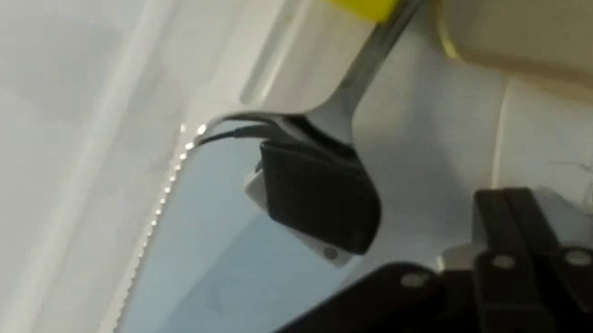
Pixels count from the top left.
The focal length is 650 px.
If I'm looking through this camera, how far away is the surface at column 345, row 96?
6.6 inches
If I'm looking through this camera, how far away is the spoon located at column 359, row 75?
6.5 inches
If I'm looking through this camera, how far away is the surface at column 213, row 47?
6.8 inches
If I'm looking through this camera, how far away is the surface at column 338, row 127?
6.7 inches
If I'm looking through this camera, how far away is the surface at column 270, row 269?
7.3 inches
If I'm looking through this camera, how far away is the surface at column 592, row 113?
6.4 inches
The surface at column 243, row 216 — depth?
7.1 inches
